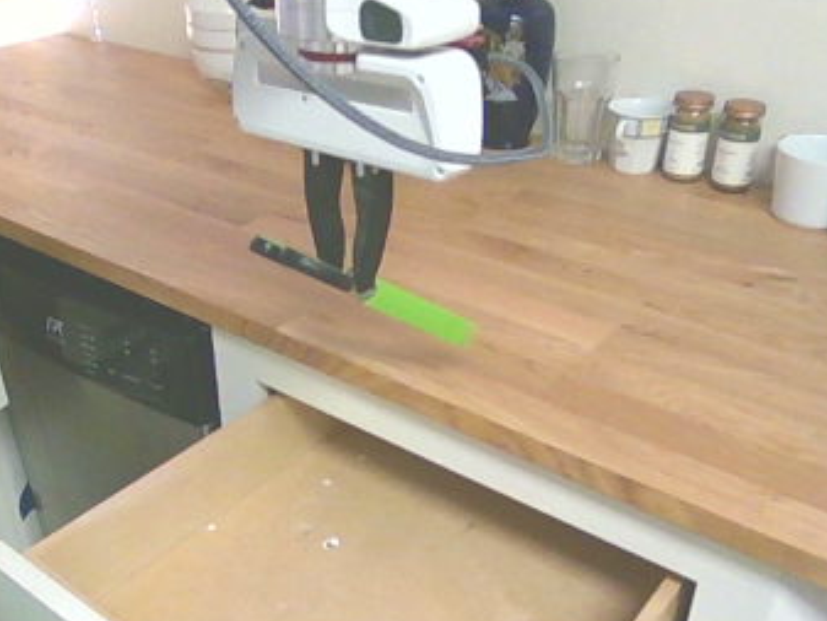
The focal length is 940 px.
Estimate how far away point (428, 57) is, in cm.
55.2
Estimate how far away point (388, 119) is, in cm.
58.9
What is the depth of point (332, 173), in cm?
65.7
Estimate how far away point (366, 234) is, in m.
0.652
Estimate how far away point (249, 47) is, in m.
0.652
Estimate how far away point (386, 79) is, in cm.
57.9
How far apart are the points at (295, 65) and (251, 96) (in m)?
0.054
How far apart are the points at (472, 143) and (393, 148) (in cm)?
5.0
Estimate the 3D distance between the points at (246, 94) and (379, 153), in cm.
12.8
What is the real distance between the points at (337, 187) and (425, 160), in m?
0.102
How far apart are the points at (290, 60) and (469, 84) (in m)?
0.133
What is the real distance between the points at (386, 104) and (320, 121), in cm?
6.0
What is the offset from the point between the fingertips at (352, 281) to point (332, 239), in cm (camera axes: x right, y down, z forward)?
-1.4, -2.9, -1.5
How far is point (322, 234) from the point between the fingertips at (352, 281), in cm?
4.1
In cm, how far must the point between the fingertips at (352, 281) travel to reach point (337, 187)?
7.0
